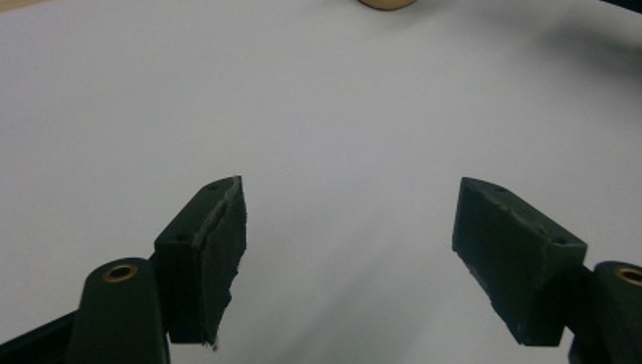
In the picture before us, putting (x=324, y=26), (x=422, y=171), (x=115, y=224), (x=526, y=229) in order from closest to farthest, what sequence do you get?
1. (x=526, y=229)
2. (x=115, y=224)
3. (x=422, y=171)
4. (x=324, y=26)

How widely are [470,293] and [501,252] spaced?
120mm

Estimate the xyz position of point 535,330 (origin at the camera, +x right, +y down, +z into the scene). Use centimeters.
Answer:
(4.5, 3.1, 7.3)

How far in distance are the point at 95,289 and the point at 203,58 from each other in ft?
0.868

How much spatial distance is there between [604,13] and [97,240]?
57.5cm

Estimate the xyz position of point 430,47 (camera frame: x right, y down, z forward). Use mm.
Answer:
(106, -130, 336)

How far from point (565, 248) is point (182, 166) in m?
0.205

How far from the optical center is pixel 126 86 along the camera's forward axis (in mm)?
261

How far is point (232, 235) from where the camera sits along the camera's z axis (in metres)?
0.090

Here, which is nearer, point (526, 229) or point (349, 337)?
point (526, 229)

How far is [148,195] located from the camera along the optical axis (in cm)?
20.5

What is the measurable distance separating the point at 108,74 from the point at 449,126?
266 millimetres

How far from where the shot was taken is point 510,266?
3.09 inches

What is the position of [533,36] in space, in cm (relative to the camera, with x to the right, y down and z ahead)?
(22.8, -15.6, 37.0)

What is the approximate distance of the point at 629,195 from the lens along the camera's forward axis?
24.2 centimetres

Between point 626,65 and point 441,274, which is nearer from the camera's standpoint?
point 441,274

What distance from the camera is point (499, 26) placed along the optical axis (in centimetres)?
37.7

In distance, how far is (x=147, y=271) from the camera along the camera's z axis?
0.220 feet

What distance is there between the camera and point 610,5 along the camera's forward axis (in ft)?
1.438

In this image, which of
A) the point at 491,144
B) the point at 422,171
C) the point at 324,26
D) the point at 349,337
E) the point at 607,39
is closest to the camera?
the point at 349,337

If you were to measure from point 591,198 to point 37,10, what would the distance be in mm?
474

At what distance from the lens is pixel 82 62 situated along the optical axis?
0.273 meters

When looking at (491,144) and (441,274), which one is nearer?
(441,274)
